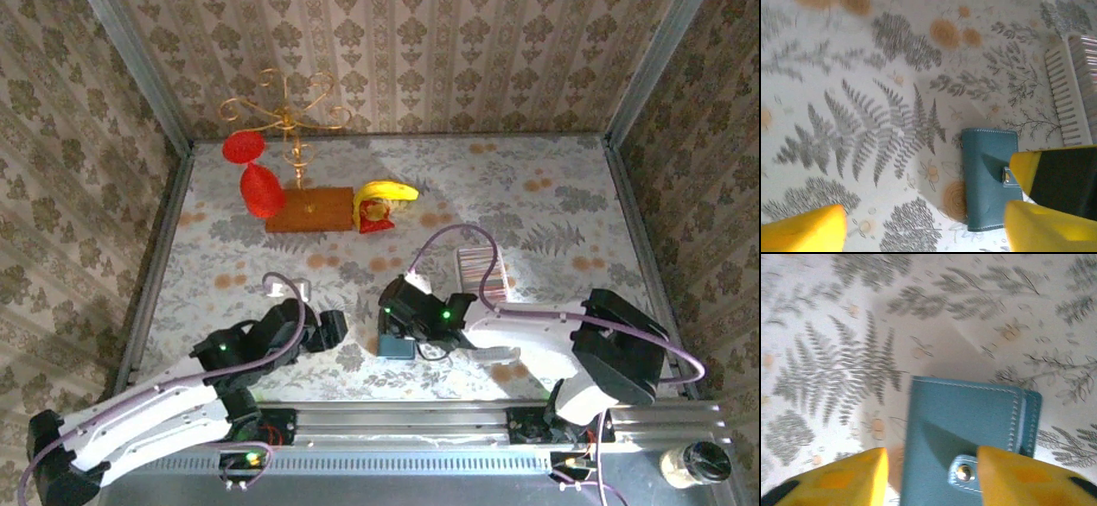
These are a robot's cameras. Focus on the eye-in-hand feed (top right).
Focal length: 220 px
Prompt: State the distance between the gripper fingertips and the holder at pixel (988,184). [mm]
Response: approx. 148 millimeters

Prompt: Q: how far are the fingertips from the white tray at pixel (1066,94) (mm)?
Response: approx. 312 millimeters

